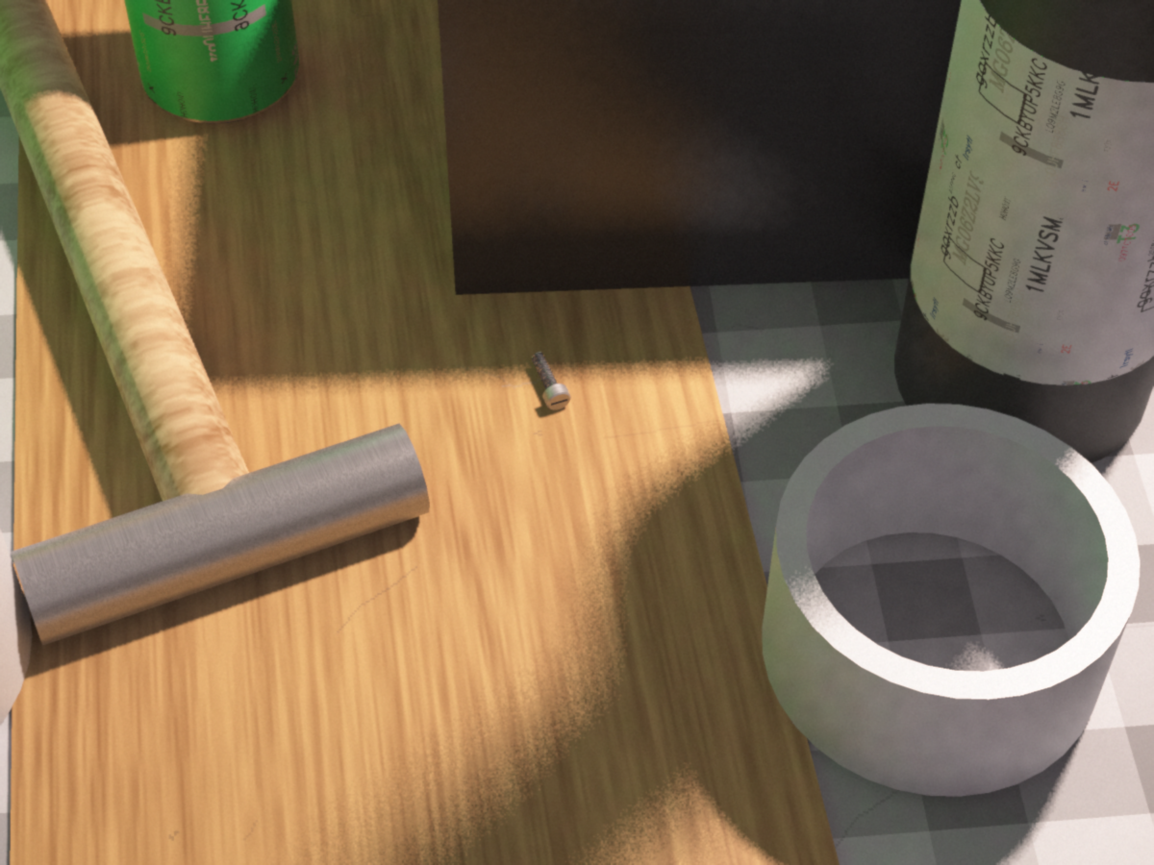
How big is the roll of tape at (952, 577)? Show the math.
Real size ~ 10.3 cm
Edges: (914, 792), (983, 408)
Size in the image = sqrt((983 - 914)**2 + (792 - 408)**2) = 390 px
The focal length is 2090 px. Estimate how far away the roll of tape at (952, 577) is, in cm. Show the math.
Depth = focal length * real size / size in the image = 2090 * 10.3 / 390 = 55.2 cm
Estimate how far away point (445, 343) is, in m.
0.63
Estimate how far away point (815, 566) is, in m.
0.58
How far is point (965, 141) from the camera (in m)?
0.53
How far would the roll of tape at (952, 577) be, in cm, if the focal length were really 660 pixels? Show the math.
Depth = focal length * real size / size in the image = 660 * 10.3 / 390 = 17.4 cm
